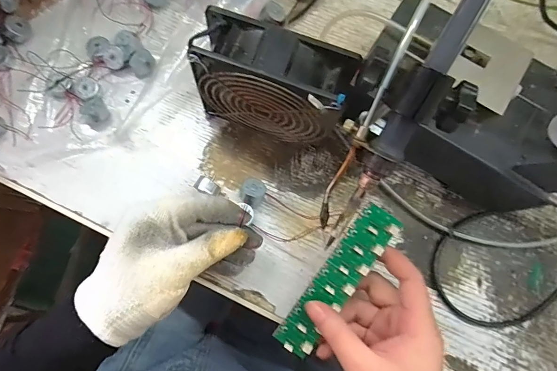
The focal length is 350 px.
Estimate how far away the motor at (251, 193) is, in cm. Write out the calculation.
Edges: (260, 180), (245, 203)
Actual size ≈ 2.6 cm
Size in the image = √((260 − 245)² + (203 − 180)²) = 27 px
Depth = focal length × actual size / size in the image = 350 × 2.6 / 27 = 33.7 cm
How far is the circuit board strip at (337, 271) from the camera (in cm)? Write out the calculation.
Edges: (388, 211), (286, 349)
Actual size ≈ 13.9 cm
Size in the image = √((388 − 286)² + (349 − 211)²) = 172 px
Depth = focal length × actual size / size in the image = 350 × 13.9 / 172 = 28.3 cm
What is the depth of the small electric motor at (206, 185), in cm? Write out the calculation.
Edges: (197, 179), (219, 194)
Actual size ≈ 2.5 cm
Size in the image = √((219 − 197)² + (194 − 179)²) = 27 px
Depth = focal length × actual size / size in the image = 350 × 2.5 / 27 = 32.4 cm
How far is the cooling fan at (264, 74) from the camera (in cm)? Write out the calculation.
Edges: (186, 51), (344, 107)
Actual size ≈ 14.5 cm
Size in the image = √((344 − 186)² + (107 − 51)²) = 168 px
Depth = focal length × actual size / size in the image = 350 × 14.5 / 168 = 30.2 cm
